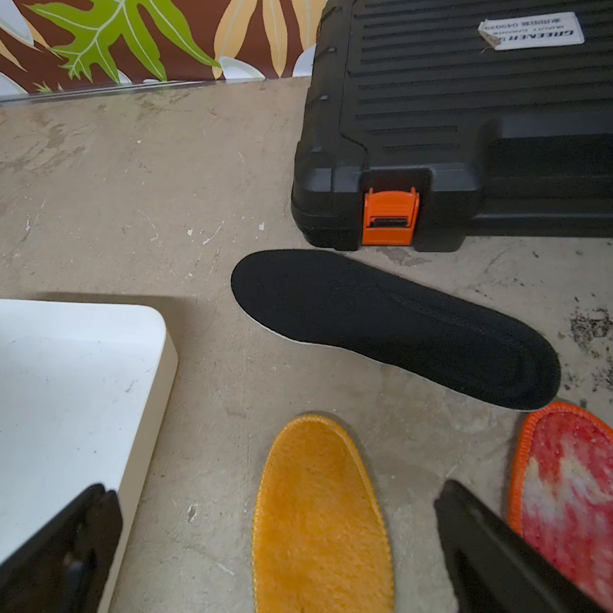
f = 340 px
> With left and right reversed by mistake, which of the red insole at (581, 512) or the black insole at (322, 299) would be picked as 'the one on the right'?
The black insole
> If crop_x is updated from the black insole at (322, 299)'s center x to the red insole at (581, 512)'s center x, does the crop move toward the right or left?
Right
